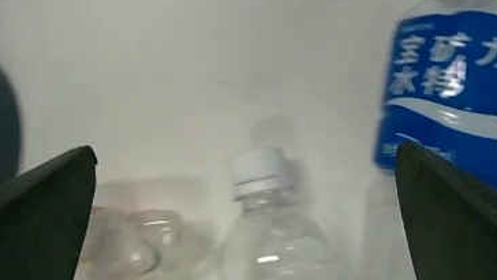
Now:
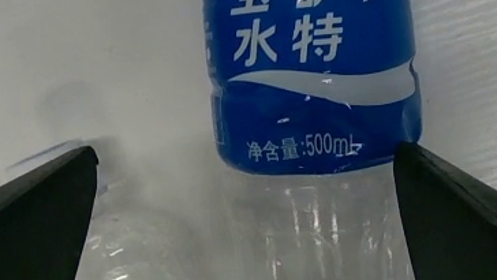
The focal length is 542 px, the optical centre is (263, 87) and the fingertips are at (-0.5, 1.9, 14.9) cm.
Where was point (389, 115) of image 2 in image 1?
[486, 149]
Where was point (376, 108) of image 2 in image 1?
[472, 136]
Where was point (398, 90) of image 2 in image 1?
[495, 131]
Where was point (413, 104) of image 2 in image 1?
out of view
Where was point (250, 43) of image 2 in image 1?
[399, 80]
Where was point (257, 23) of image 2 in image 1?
[405, 68]
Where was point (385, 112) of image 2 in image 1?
[481, 144]
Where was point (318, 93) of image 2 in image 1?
[433, 117]
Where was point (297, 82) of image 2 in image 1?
[420, 107]
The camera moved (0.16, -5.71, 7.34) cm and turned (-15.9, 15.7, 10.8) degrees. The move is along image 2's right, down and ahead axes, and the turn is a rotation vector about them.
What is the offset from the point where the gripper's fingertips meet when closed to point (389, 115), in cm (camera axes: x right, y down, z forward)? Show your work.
Same point in image 1: (486, 149)
Lens distortion: small
Without the rotation = (486, 149) rotated by (15.9, -15.7, -10.8) degrees = (322, -29)
Shift in y = -29 - 115 = -144 px
Pixels from centre = -29 - 87 = -116 px
Depth = (focal length * move down - pixels from centre * move ahead) / shift = (542 * (-5.71) - (-116) * 7.34) / (-144) = (-3094.82 - (-851.44)) / (-144) = -2243.38 / (-144) = 15.6 cm
Right of the camera = (x - centre x) * depth / focal length = (389 - 263) * 15.6 / 542 = 3.6 cm
Down from the camera = (y - centre y) * depth / focal length = (115 - 87) * 15.6 / 542 = 0.8 cm
Offset = (right, down, depth) - fingertips = (3.6, 0.8, 15.6) - (-0.5, 1.9, 14.9) = (4.1, -1.1, 0.7) cm
Would closing now pinch that exact spot? maybe
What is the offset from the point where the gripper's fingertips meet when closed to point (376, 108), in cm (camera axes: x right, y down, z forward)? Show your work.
Same point in image 1: (472, 136)
Lens distortion: small
Without the rotation = (472, 136) rotated by (15.9, -15.7, -10.8) degrees = (308, -39)
Shift in y = -39 - 108 = -147 px
Pixels from centre = -39 - 87 = -126 px
Depth = (focal length * move down - pixels from centre * move ahead) / shift = (542 * (-5.71) - (-126) * 7.34) / (-147) = (-3094.82 - (-924.84)) / (-147) = -2169.98 / (-147) = 14.8 cm
Right of the camera = (x - centre x) * depth / focal length = (376 - 263) * 14.8 / 542 = 3.1 cm
Down from the camera = (y - centre y) * depth / focal length = (108 - 87) * 14.8 / 542 = 0.6 cm
Offset = (right, down, depth) - fingertips = (3.1, 0.6, 14.8) - (-0.5, 1.9, 14.9) = (3.6, -1.3, -0.1) cm
Would closing now pinch that exact spot? maybe
